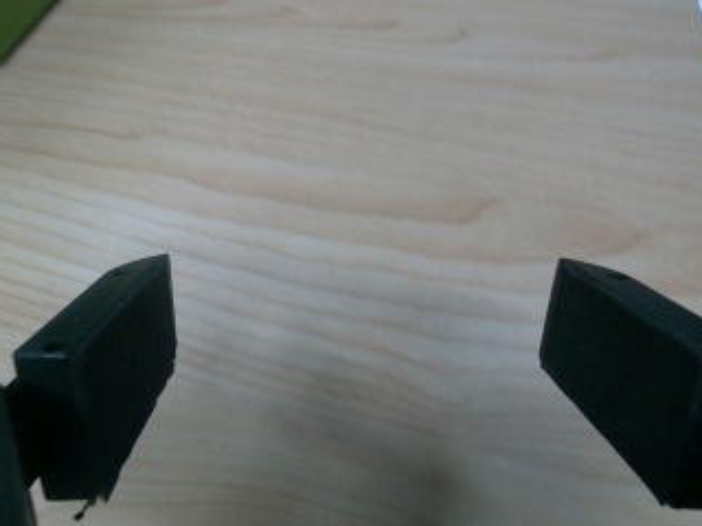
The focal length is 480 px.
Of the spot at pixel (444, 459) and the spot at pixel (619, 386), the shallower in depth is the spot at pixel (619, 386).
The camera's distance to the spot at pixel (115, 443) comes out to 71 mm.
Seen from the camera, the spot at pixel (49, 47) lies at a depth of 203 mm.
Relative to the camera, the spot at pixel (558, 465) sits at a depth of 130 mm.
